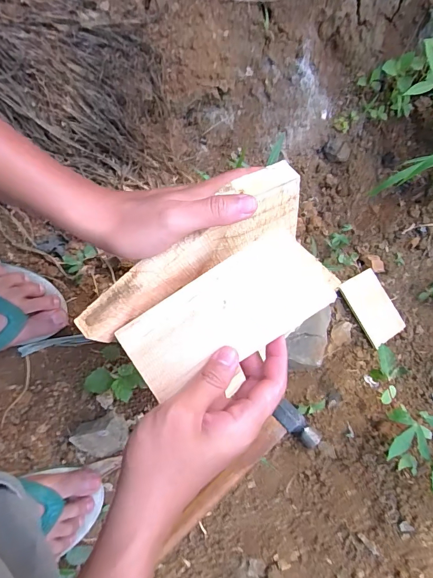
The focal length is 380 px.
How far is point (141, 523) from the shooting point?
0.236 meters

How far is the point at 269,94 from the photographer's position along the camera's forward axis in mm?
567

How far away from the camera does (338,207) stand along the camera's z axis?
0.606 m

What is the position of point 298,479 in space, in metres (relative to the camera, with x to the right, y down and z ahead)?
(0.101, 0.234, 0.471)

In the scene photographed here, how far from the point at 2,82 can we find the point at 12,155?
267 mm

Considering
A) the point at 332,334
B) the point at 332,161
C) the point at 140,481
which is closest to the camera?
the point at 140,481

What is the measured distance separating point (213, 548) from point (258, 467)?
106mm

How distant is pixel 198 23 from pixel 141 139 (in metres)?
0.170

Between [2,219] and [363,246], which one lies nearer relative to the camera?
[2,219]

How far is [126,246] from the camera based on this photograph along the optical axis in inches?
10.87

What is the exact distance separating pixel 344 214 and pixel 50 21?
0.473 metres

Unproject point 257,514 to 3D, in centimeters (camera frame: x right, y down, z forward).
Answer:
(4.9, 27.2, 46.0)

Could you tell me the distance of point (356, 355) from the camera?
543 millimetres

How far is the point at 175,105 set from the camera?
523 mm

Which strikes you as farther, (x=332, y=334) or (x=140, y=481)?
(x=332, y=334)

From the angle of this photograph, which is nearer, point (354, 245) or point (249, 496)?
point (249, 496)

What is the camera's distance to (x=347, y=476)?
0.465m

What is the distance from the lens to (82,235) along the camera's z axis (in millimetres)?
279

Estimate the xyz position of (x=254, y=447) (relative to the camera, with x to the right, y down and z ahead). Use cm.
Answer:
(4.7, 19.5, 47.1)

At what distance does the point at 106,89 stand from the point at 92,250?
20.1 cm

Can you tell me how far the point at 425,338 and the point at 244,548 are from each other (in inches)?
15.16

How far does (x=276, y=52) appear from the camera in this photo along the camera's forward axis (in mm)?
555

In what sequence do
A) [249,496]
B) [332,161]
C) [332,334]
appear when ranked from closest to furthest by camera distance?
[249,496], [332,334], [332,161]
